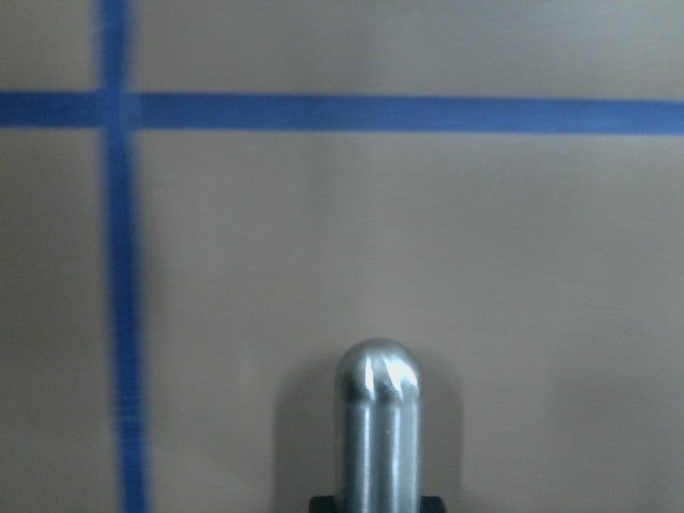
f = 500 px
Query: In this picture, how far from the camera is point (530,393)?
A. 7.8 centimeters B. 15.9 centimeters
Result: B.
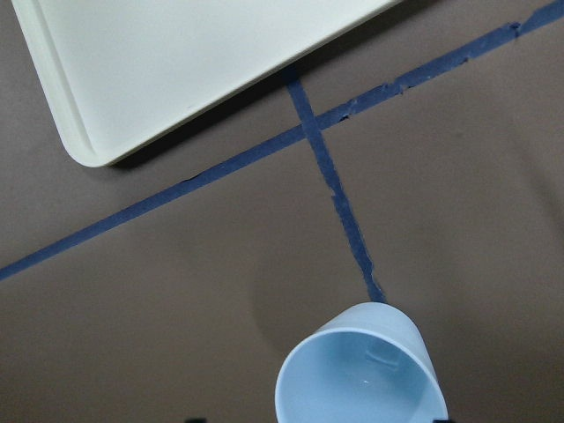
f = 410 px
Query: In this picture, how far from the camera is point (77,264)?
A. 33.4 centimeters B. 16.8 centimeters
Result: A.
